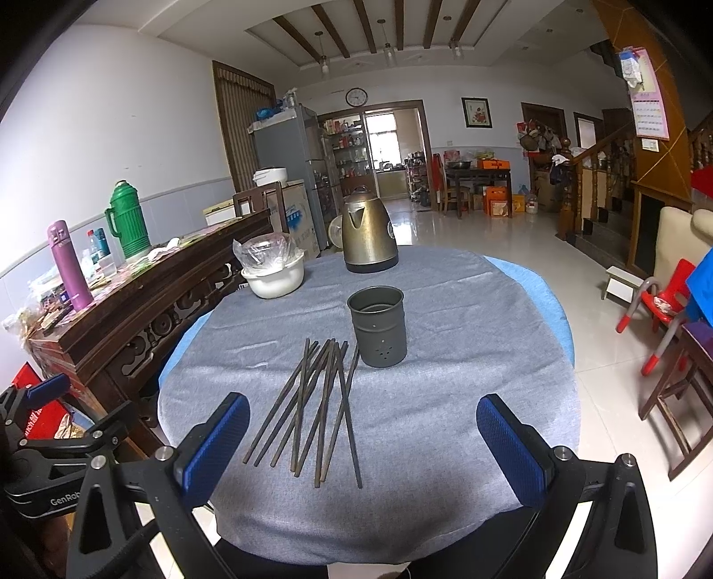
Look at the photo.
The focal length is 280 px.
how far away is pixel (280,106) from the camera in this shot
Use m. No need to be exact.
2.5
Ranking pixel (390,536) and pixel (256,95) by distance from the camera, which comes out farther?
pixel (256,95)
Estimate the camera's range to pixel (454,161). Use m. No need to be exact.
3.8
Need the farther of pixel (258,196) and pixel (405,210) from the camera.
pixel (405,210)
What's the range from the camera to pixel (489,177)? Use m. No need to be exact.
3.6
